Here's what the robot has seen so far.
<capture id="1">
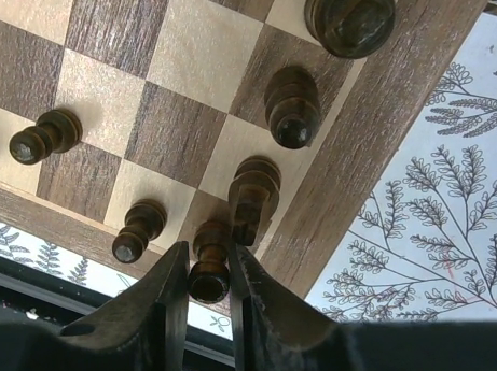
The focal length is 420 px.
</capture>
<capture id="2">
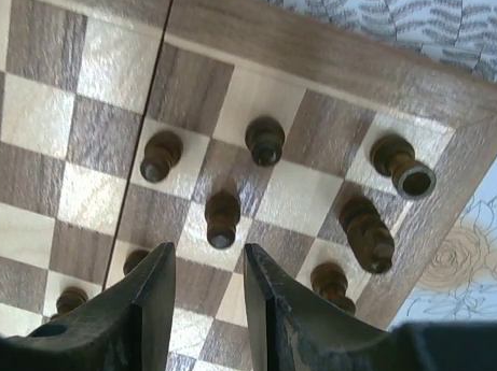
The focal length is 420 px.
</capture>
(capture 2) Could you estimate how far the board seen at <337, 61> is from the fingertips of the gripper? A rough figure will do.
9 cm
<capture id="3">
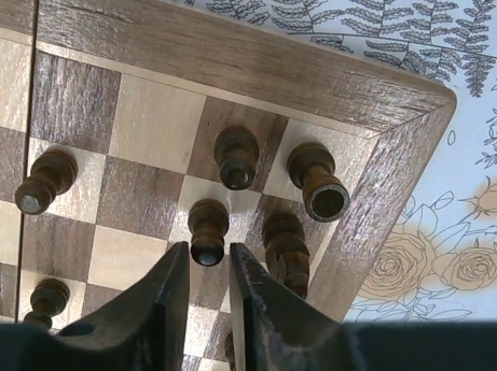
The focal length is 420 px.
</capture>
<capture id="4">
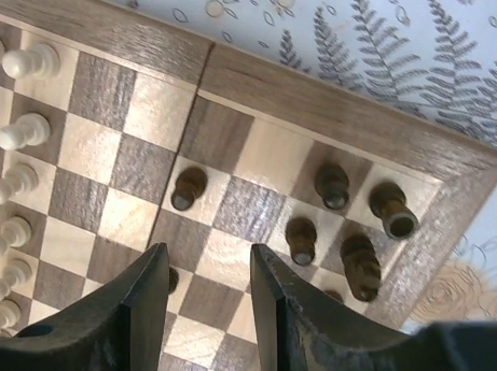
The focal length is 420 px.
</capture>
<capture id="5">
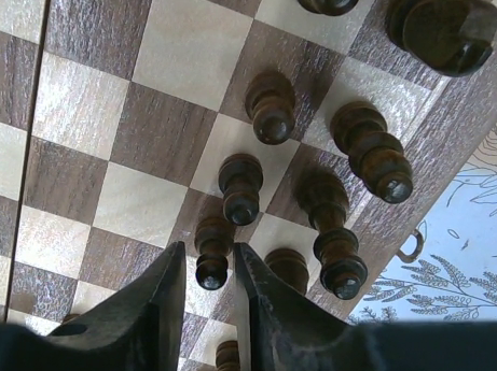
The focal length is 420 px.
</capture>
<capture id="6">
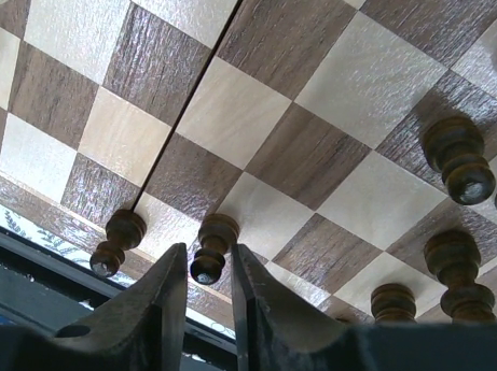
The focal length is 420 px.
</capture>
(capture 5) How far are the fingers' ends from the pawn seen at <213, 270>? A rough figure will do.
1 cm
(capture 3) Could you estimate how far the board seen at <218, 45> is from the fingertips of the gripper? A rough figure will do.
7 cm
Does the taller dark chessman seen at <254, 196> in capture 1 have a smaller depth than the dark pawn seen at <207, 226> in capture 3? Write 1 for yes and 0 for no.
1
